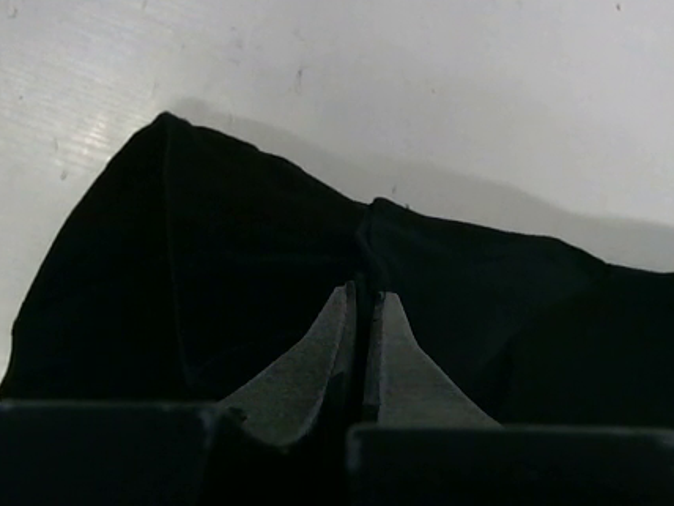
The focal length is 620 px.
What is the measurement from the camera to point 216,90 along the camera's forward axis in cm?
33.6

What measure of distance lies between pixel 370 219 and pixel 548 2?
0.194 metres

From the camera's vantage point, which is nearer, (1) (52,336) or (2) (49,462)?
(2) (49,462)

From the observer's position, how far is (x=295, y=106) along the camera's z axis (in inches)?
13.64

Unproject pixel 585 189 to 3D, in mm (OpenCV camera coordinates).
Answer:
(166, -42, 398)

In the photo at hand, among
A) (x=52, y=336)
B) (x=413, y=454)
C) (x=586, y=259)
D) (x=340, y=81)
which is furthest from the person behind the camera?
(x=586, y=259)

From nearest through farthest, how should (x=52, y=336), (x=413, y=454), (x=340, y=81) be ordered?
(x=413, y=454) < (x=52, y=336) < (x=340, y=81)

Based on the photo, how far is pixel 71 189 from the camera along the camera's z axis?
322 mm

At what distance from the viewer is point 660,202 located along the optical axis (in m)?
0.414

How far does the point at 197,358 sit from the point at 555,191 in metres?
0.244

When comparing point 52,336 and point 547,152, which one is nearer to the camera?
point 52,336

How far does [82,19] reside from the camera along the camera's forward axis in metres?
0.318

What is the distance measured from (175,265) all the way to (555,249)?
0.233m

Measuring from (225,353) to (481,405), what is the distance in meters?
0.165

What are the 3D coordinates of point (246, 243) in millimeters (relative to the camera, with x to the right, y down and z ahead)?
(-44, -5, 311)

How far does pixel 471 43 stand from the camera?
0.371 metres

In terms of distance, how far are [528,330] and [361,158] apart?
153 millimetres

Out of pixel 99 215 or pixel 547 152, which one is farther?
pixel 547 152

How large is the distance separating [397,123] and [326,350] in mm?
277

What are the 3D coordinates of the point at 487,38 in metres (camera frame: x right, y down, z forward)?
(0.094, -0.134, 0.374)

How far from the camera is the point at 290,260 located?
0.313 meters

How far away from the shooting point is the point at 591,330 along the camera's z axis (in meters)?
0.402

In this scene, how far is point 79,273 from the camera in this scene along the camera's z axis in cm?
31.4
